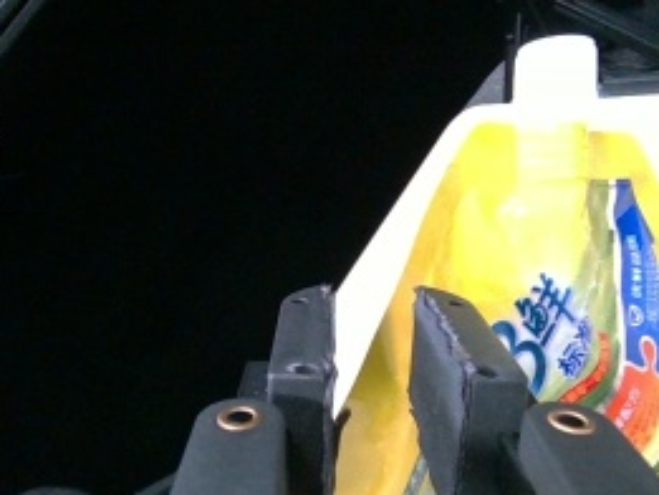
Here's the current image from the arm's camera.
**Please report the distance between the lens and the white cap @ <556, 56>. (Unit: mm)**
143

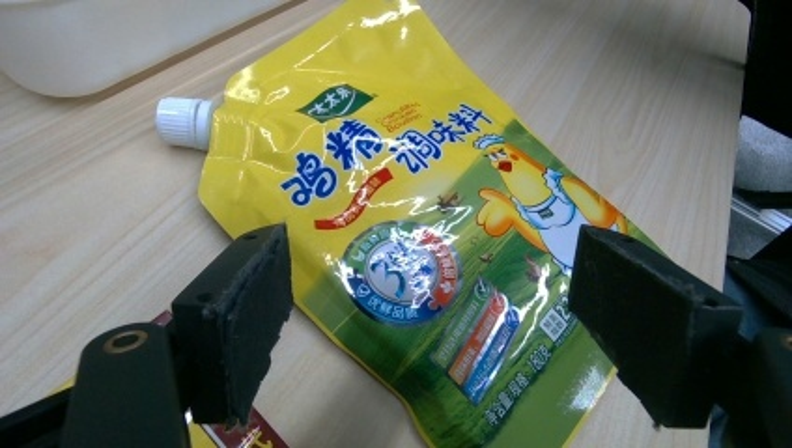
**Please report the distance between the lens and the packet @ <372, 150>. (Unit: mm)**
173

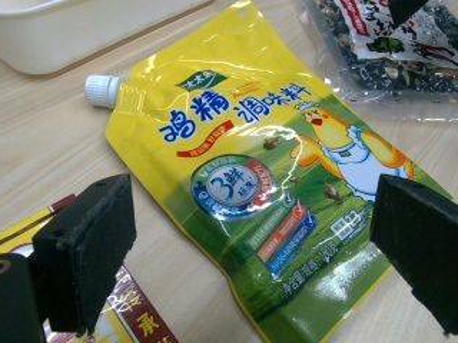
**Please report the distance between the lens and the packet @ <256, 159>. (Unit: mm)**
169

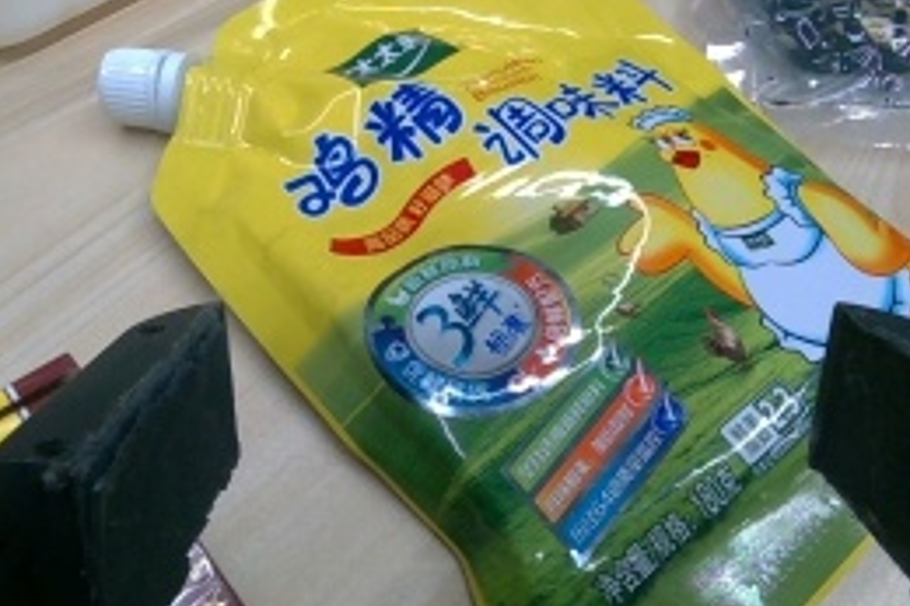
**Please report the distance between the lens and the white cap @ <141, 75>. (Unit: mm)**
190

